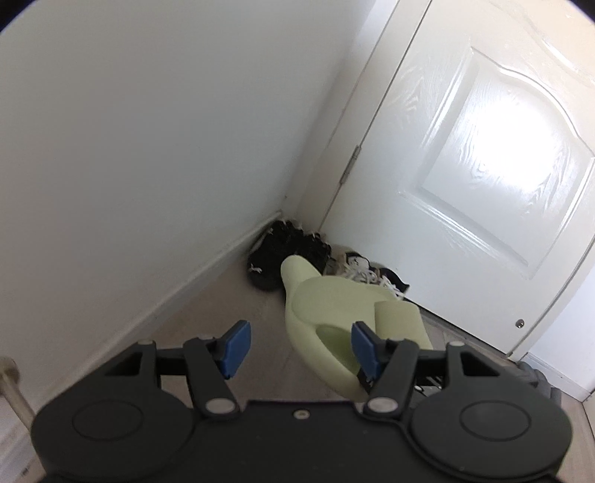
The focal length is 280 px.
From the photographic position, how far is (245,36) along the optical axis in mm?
225

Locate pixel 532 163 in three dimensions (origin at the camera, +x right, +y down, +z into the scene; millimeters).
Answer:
(592, -243, 504)

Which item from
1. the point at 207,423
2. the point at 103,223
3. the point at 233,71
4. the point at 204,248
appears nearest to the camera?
the point at 207,423

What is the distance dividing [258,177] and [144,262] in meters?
0.283

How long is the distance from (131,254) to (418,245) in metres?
0.656

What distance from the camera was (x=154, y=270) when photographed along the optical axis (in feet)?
1.041

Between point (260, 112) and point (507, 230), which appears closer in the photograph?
point (260, 112)

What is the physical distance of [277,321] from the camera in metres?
0.507

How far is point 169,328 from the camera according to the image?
383mm

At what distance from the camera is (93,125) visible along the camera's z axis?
13.7 centimetres

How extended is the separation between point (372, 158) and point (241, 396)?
1.927 ft

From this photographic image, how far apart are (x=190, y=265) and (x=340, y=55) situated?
0.552m

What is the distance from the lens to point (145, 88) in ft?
0.533

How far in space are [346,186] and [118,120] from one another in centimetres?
58.9

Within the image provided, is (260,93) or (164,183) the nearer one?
(164,183)

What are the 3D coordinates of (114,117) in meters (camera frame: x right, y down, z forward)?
(-0.144, -0.105, 0.151)

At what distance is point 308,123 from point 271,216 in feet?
0.825

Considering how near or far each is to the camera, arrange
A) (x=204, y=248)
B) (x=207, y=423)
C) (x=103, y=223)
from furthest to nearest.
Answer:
1. (x=204, y=248)
2. (x=103, y=223)
3. (x=207, y=423)

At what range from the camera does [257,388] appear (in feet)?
1.219

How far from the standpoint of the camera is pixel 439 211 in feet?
2.105

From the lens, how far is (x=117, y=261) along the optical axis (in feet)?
0.779

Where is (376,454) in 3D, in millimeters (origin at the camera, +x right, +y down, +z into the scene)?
(14, 39, 43)

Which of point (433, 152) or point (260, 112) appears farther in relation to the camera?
point (433, 152)
